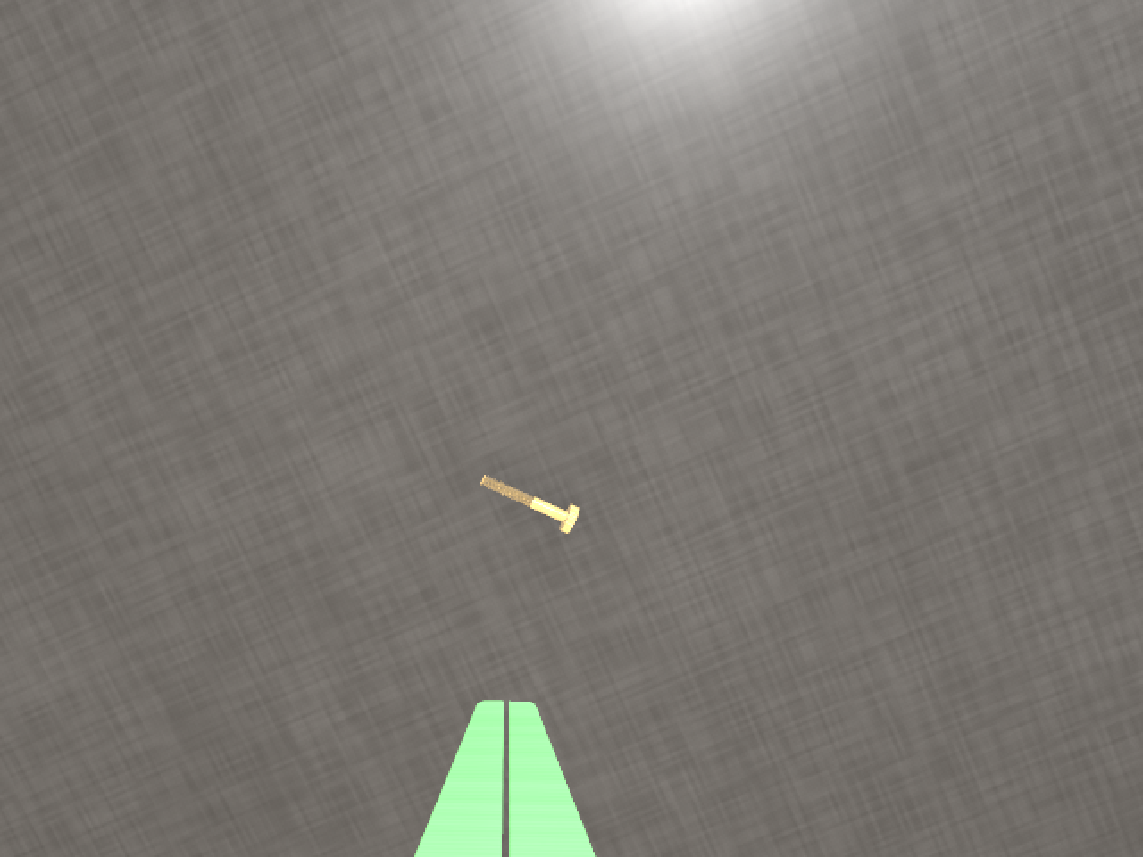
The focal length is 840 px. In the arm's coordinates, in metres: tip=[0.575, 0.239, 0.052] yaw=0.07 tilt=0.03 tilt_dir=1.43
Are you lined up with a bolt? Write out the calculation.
Bolt: at (536, 504)
Where the gripper would land: (504, 518)
Error right in the picture ≈ 0.007 m
Error up in the picture ≈ 0.005 m
Picture right, in the arm's axes = (cos(yaw), sin(yaw)) = (cos(0.07), sin(0.07)) = (0.998, 0.070)
Picture up, in the arm's axes = (-sin(yaw), cos(yaw)) = (-0.070, 0.998)
Move = error right * picture right + error up * picture up = 0.007 * (0.998, 0.070) + 0.005 * (-0.070, 0.998) = (0.007, 0.005) m
Goal = tip + move = (0.575, 0.239) + (0.007, 0.005) = (0.582, 0.244) m
Distance to move = sqrt(0.007^2 + 0.005^2) = 0.009 m
Lined up (within 0.02 m)? 0.009 < 0.02, so yes
